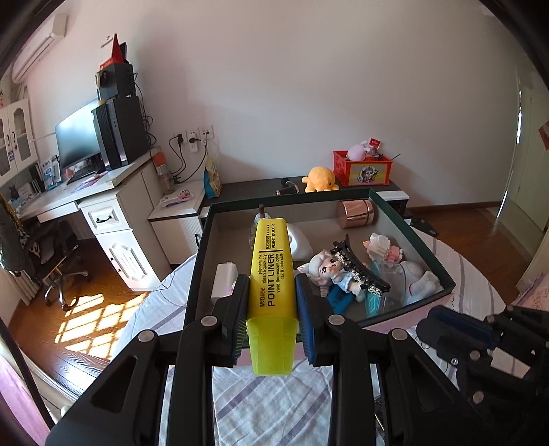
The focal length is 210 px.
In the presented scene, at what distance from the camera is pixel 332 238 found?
0.317m

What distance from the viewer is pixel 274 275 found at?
112mm

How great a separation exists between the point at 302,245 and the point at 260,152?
1077 millimetres

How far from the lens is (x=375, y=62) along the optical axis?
2.950 feet

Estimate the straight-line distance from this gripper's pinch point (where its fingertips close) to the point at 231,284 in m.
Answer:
0.096

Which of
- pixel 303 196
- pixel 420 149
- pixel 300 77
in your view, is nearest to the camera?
pixel 303 196

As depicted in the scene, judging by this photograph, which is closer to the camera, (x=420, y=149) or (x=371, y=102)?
(x=371, y=102)

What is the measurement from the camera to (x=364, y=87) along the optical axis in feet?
3.284

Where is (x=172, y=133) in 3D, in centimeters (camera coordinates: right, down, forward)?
(-59.0, -55.9, 109.3)

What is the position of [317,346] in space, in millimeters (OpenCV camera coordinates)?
(17, 44, 67)

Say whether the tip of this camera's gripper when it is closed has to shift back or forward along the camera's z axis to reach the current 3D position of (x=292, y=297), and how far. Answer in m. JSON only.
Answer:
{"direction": "back", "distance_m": 0.029}

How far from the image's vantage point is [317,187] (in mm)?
1059

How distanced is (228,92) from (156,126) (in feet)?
1.598

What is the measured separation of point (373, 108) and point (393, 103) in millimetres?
168

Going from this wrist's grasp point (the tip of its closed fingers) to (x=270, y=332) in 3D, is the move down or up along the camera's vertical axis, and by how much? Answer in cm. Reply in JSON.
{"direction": "down", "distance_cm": 1.7}

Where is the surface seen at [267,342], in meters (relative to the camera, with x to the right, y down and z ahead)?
(-0.002, 0.060, 0.097)

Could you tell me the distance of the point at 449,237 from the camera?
124.5cm

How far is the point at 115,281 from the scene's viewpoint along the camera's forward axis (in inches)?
45.76

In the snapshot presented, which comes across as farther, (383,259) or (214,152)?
(214,152)

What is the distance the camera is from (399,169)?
4.330 ft

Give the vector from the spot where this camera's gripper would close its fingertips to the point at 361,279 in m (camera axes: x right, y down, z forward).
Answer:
(0.090, 0.018, 0.061)

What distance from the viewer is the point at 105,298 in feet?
3.410

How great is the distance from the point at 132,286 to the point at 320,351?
4.495ft

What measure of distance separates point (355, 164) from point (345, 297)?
40.81 inches

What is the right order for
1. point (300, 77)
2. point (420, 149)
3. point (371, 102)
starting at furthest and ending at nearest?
1. point (420, 149)
2. point (371, 102)
3. point (300, 77)

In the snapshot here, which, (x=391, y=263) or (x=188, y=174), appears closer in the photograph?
(x=391, y=263)

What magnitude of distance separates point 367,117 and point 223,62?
929mm
